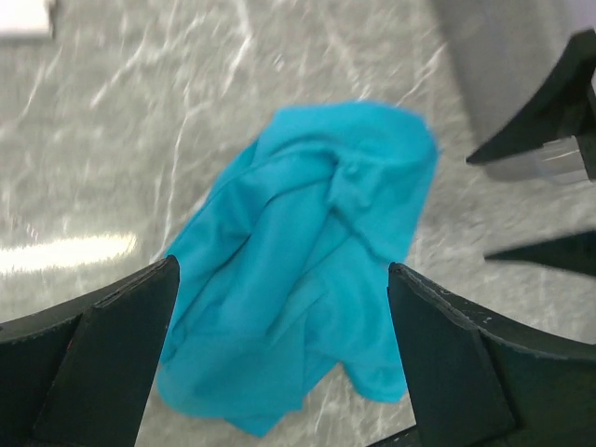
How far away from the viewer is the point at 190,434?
0.307m

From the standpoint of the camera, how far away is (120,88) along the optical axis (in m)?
0.335

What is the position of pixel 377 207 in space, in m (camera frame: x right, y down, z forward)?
(0.088, -0.020, 0.397)

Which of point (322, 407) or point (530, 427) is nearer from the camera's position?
point (530, 427)

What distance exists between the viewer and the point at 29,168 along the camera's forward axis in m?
0.296

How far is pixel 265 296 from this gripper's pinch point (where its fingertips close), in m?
0.155

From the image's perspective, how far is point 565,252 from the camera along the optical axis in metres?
0.239

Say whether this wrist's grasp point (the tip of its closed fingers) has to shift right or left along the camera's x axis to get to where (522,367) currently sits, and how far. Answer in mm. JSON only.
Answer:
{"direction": "right", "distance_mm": 44}

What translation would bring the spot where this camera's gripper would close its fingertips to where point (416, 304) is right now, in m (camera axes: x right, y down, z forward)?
(0.043, 0.007, -0.036)

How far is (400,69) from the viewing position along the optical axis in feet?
1.555

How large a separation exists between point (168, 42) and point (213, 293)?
25.3 centimetres

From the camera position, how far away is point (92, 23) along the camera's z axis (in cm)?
33.6

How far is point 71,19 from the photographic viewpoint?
329 millimetres

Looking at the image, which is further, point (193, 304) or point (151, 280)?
point (193, 304)

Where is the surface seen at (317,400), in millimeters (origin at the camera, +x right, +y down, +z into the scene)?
(20, 171, 354)

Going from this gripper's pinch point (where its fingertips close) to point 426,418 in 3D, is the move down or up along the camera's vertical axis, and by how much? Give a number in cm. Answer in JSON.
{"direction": "down", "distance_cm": 3.8}

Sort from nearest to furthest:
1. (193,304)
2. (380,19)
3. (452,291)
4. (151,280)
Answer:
(151,280), (193,304), (452,291), (380,19)

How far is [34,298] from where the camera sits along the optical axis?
0.927ft

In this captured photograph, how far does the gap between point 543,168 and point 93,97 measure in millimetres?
554

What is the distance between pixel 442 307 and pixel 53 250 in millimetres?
307

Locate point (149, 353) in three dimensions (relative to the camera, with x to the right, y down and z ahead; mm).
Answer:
(-49, 43, 121)

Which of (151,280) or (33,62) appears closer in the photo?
(151,280)

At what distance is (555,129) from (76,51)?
0.405 meters

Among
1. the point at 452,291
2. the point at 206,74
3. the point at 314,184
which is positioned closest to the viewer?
the point at 314,184

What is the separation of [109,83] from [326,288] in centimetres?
27.9

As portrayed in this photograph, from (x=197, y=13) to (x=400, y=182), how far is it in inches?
11.08

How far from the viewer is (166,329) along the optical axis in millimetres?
137
